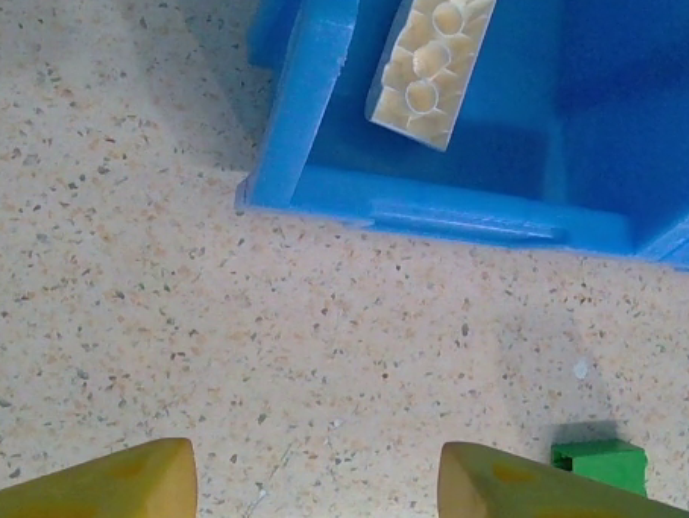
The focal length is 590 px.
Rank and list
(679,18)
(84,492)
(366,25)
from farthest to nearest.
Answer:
1. (366,25)
2. (679,18)
3. (84,492)

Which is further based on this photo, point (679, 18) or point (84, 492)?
point (679, 18)

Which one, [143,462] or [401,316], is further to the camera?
[401,316]

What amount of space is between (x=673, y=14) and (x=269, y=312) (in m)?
0.179

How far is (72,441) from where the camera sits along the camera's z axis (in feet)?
0.695

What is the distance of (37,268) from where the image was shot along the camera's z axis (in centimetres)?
20.7

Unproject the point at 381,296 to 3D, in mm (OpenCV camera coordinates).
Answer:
(15, 16, 249)

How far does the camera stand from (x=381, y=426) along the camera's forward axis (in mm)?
250

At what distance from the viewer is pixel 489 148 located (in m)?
0.259

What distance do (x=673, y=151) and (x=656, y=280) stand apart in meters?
0.112

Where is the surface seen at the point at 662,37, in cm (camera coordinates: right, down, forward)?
(11.1, -7.7, 21.1)

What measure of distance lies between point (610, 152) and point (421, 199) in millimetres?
88

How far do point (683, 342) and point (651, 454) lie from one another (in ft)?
0.187

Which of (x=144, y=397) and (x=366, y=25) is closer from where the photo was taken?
(x=144, y=397)

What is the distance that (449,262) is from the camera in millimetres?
259

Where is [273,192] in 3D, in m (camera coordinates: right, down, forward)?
(-0.021, -0.019, 0.172)

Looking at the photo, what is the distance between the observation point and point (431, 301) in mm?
256

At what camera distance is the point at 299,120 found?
148 millimetres

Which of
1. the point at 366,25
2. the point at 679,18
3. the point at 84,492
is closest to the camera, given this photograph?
the point at 84,492

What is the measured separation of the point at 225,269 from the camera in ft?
0.750

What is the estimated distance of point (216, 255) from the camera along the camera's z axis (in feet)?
0.746

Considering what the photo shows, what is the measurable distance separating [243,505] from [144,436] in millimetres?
48

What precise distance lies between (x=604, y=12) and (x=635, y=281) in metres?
0.124
